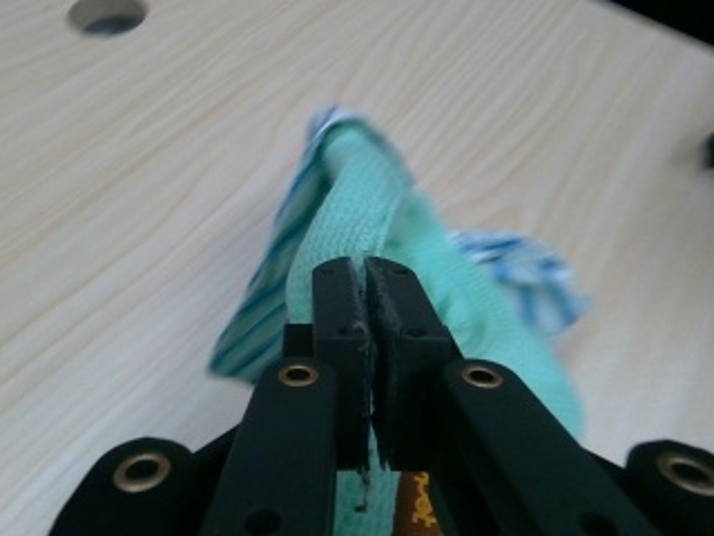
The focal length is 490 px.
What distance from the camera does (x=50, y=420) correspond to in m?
0.176

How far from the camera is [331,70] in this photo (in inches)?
11.61

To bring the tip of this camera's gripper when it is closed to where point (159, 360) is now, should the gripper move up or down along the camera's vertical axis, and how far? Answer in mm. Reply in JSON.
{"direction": "down", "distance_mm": 31}

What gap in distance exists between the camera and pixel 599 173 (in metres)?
0.279

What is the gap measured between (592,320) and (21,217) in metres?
0.273

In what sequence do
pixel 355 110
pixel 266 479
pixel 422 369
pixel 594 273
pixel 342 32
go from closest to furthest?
pixel 266 479, pixel 422 369, pixel 594 273, pixel 355 110, pixel 342 32

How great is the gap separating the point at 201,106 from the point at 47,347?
152mm

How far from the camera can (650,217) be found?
26.8 cm

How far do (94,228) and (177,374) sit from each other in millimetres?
85

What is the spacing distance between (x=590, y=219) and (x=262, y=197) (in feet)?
0.557

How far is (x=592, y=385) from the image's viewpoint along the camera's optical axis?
8.45 inches

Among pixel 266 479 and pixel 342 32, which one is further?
pixel 342 32

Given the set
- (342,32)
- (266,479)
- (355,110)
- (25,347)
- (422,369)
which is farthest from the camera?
(342,32)

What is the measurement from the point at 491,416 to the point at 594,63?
13.15 inches

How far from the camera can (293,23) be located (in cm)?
31.4

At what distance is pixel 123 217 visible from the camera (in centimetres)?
22.5

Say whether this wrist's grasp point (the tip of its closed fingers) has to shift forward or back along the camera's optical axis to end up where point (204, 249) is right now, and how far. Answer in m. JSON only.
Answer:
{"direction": "forward", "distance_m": 0.109}

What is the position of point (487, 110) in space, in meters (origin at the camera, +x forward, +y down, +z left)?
(0.294, -0.093, -0.077)

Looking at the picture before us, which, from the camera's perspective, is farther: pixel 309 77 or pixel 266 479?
pixel 309 77

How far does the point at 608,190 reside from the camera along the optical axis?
0.896ft

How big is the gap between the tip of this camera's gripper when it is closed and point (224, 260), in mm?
124

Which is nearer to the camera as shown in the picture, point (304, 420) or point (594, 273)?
point (304, 420)

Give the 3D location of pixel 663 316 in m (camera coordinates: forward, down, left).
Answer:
(0.237, 0.022, -0.143)

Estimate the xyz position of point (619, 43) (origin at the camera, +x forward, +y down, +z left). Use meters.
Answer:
(0.342, -0.152, -0.177)

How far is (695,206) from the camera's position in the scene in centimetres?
27.6

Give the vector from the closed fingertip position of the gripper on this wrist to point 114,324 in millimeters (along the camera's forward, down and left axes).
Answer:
(84, 17, 103)

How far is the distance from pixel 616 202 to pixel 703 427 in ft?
0.384
